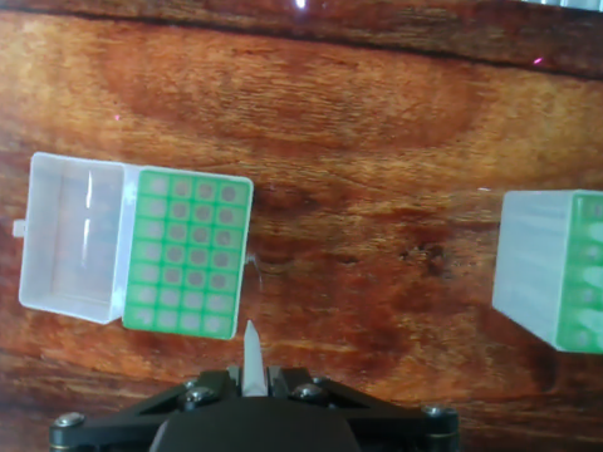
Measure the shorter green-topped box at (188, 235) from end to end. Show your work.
Real span ~ 12.2 cm
Edges: (178, 333), (196, 173)
Apparent span = sqrt((196 - 178)**2 + (333 - 173)**2) = 161 px
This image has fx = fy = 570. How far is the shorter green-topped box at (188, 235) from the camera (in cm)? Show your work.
Depth = focal length * real span / apparent span = 570 * 12.2 / 161 = 43.2 cm
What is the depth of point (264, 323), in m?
0.568
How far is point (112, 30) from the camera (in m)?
0.541
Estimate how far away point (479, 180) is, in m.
0.565
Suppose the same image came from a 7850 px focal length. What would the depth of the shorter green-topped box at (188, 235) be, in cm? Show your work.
Depth = focal length * real span / apparent span = 7850 * 12.2 / 161 = 594.8 cm
